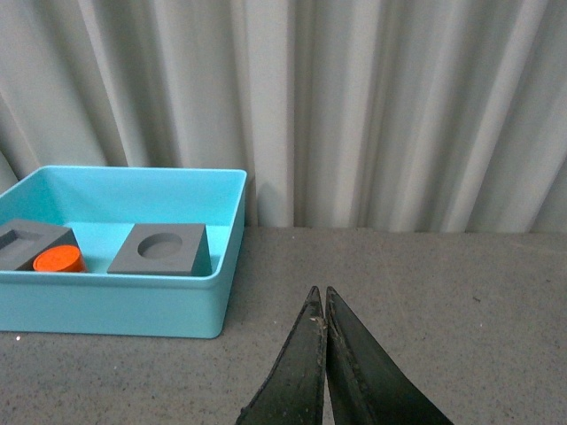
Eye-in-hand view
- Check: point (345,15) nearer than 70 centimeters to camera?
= Yes.
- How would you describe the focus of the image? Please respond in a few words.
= Generally sharp and clear.
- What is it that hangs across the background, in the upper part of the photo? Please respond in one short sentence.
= It is a grey curtain.
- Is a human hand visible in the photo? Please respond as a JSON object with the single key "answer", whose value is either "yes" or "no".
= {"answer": "no"}
